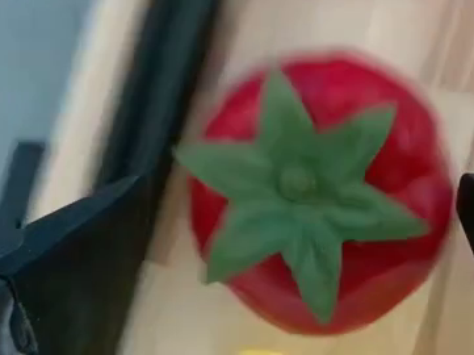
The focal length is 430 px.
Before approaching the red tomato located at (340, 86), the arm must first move 6 millimeters right and 32 millimeters up.
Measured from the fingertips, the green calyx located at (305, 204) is 25 millimeters away.
